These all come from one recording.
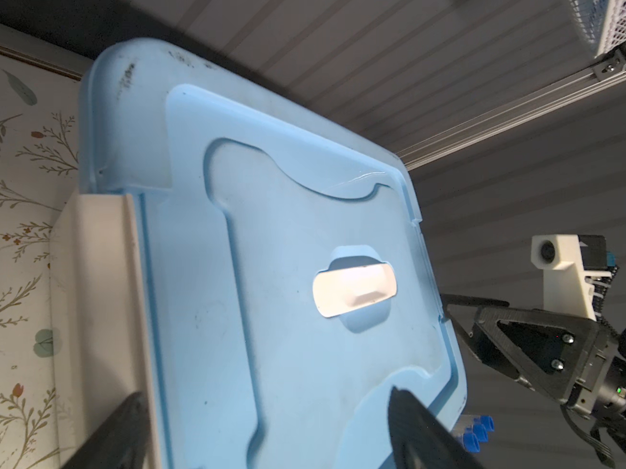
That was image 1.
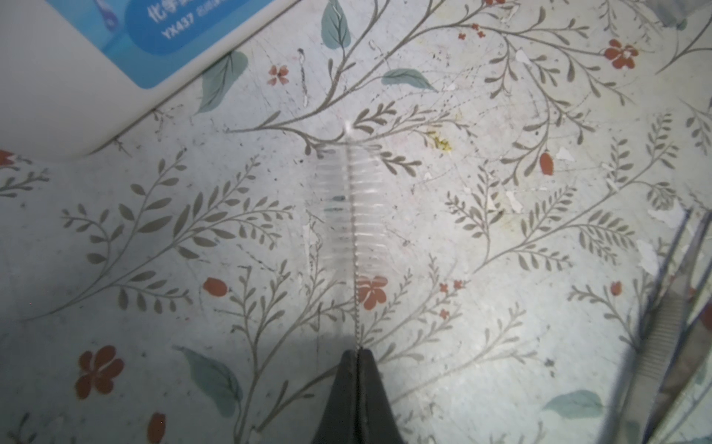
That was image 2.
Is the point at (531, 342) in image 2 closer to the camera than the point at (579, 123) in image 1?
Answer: Yep.
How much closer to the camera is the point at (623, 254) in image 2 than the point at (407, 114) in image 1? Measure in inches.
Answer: 20
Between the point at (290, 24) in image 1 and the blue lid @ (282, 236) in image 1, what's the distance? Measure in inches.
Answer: 11
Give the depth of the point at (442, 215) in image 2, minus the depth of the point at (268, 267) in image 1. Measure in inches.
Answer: -2
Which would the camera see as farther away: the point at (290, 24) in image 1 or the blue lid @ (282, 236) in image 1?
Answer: point at (290, 24) in image 1
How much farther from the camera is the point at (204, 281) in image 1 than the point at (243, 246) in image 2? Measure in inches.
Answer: 1
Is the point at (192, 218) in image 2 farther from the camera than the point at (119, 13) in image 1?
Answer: Nope.
